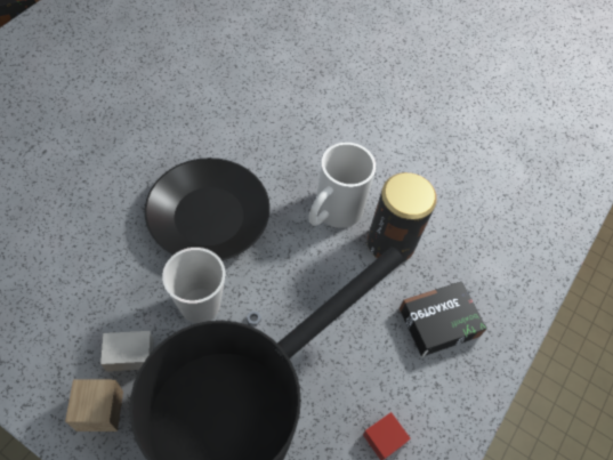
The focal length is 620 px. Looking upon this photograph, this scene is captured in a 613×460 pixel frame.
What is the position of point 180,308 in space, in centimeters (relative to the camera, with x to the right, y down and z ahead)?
(-14.5, 9.1, 71.3)

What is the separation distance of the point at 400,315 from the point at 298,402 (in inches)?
8.42

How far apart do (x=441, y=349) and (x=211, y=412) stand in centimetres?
28.6

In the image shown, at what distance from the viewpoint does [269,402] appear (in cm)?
70.9

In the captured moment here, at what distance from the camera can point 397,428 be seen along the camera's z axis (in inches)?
26.98

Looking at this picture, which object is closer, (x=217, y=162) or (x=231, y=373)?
(x=231, y=373)

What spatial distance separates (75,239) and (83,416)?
0.819 ft

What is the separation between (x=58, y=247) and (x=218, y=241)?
0.669ft

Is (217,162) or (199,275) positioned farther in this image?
(217,162)

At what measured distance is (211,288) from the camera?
76.6 cm

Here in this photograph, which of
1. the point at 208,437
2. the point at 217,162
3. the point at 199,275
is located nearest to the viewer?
the point at 208,437

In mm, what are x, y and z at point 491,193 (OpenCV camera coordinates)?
(266, -53, 886)

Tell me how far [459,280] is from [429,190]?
0.149 metres

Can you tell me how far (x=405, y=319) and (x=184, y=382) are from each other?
279mm

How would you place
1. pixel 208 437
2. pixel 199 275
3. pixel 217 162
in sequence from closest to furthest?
pixel 208 437, pixel 199 275, pixel 217 162

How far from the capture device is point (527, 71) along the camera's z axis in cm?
101.8

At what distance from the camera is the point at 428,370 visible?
0.745 meters

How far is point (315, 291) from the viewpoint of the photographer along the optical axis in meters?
0.788

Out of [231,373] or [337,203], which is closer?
[231,373]

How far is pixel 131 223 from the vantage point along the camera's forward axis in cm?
82.1

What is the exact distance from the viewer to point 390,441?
678 millimetres

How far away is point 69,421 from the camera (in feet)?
2.112

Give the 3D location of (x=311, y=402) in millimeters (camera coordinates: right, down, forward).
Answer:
(5, 201, 716)
